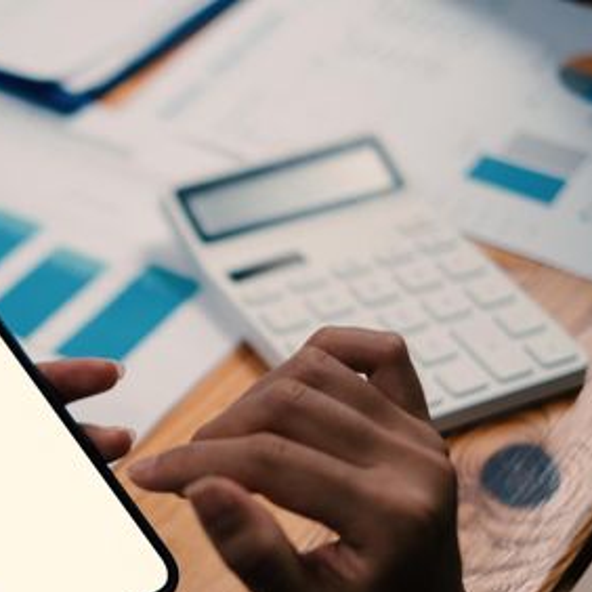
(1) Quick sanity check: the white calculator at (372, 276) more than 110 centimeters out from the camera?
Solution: nope
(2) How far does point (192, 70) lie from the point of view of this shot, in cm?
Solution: 87.1 centimeters from the camera.
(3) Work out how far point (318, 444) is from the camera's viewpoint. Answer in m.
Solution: It's about 0.605 meters away.
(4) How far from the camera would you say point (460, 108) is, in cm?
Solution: Maybe 84.2 centimeters.
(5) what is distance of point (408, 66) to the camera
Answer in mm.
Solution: It's about 869 millimeters away.
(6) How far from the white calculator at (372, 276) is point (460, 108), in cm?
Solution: They're about 14.4 centimeters apart.
